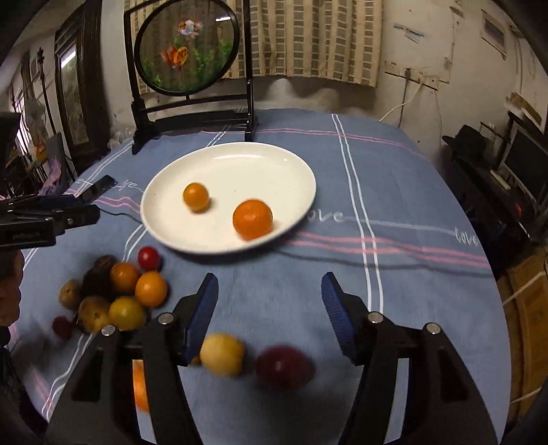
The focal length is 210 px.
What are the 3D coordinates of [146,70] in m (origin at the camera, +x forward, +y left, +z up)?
(0.381, 0.338, 0.416)

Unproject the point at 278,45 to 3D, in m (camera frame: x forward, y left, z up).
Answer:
(0.758, -0.036, 0.876)

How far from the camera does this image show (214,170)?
0.360 m

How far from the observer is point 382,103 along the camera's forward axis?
0.869 metres

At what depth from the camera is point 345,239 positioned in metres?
0.241

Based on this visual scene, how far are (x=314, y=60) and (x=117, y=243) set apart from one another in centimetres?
105.1

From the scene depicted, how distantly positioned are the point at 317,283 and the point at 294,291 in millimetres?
25

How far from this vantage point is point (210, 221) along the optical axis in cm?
27.2

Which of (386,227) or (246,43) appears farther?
(246,43)

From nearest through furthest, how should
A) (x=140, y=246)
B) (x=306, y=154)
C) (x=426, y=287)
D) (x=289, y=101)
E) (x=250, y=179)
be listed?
(x=426, y=287), (x=140, y=246), (x=250, y=179), (x=306, y=154), (x=289, y=101)

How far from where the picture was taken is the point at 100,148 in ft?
3.638

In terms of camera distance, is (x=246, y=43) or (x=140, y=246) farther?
(x=246, y=43)

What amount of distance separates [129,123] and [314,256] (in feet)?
5.422

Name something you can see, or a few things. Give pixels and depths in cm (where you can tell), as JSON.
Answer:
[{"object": "black stand", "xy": [186, 47]}, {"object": "black phone", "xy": [99, 186], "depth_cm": 35.7}, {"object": "yellow fruit", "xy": [223, 354], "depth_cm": 13.3}, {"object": "white plate", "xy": [291, 170], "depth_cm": 32.4}, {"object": "dark red fruit", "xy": [284, 366], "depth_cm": 12.3}]

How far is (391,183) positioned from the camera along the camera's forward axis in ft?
1.029

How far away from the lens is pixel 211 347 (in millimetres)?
137

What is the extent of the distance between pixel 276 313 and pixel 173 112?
137.6 cm

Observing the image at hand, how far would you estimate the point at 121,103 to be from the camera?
107.5 centimetres
